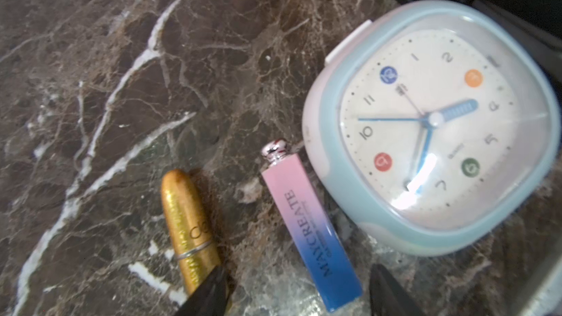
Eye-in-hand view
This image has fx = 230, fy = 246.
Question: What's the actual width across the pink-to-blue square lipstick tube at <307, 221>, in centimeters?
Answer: about 1.9 cm

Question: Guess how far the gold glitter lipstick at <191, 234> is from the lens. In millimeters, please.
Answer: about 118 mm

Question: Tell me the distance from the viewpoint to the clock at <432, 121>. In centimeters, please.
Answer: about 9.6 cm

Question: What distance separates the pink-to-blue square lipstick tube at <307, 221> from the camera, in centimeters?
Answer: about 11.0 cm

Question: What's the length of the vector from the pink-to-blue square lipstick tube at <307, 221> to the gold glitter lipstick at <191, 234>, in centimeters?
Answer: about 6.1 cm

